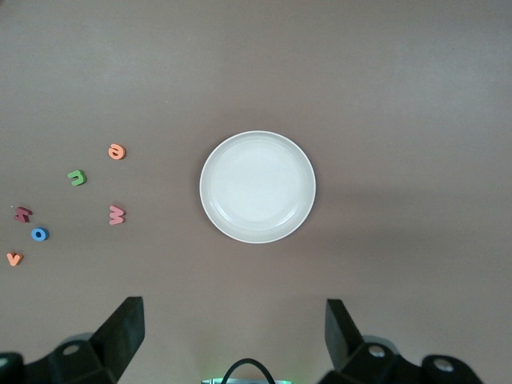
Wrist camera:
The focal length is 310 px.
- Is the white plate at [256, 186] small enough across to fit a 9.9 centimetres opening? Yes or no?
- no
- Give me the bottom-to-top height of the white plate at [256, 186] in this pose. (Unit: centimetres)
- 1.9 centimetres
